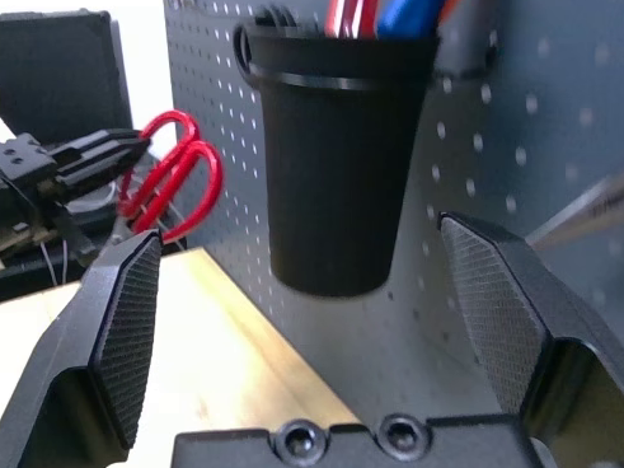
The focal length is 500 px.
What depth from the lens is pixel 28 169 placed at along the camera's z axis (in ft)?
0.91

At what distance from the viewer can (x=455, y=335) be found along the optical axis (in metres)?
0.33

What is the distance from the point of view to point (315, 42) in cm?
20.9

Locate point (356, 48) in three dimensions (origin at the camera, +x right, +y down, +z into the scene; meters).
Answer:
(0.019, -0.078, 0.209)

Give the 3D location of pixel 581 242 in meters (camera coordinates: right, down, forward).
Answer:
(0.127, 0.004, 0.244)

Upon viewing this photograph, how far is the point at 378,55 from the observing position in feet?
0.69

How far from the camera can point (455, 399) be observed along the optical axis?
0.34 m

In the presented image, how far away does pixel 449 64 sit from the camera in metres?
0.28

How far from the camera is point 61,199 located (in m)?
0.29

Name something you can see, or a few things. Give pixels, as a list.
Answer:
- cup (336,158)

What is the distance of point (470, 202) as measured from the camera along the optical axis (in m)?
0.29
